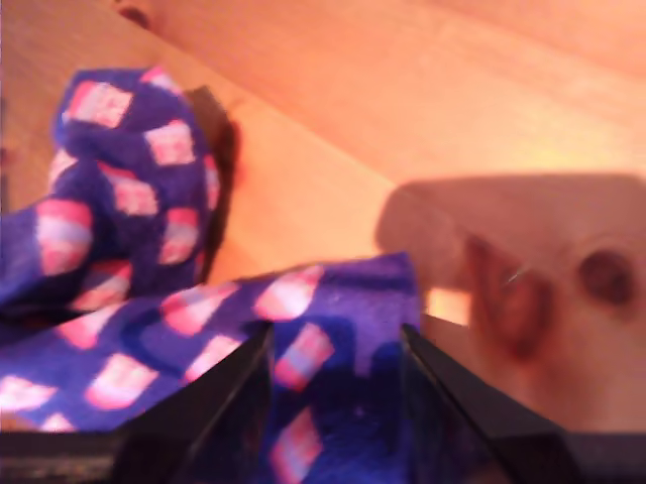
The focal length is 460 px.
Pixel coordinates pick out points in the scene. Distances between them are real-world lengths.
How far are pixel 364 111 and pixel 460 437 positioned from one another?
0.123m

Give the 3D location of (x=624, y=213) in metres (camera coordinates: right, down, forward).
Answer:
(0.083, -0.008, 0.129)

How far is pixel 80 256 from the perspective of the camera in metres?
0.154

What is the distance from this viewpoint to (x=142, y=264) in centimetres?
17.3

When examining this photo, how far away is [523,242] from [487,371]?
41 millimetres

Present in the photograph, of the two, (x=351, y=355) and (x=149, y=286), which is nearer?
(x=351, y=355)

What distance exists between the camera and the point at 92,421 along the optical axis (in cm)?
13.6

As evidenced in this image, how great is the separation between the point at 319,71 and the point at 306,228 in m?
0.065

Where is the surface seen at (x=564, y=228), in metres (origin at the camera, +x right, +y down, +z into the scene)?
(0.070, -0.004, 0.137)

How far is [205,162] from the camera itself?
183mm

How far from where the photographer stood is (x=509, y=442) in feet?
0.230

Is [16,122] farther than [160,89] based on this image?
Yes

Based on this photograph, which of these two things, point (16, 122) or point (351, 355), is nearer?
point (351, 355)

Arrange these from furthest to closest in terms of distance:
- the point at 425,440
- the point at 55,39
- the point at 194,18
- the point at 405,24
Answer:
the point at 55,39
the point at 194,18
the point at 405,24
the point at 425,440

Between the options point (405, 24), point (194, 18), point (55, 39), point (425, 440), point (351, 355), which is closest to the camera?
point (425, 440)

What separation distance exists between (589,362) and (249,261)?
123 millimetres

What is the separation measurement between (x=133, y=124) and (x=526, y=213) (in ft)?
0.469

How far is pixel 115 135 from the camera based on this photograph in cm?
17.0

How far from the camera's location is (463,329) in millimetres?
146

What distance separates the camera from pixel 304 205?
0.590 ft

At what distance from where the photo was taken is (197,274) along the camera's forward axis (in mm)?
194

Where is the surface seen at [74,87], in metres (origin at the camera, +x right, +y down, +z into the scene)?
(-0.100, -0.061, 0.182)

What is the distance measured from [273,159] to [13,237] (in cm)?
9.4
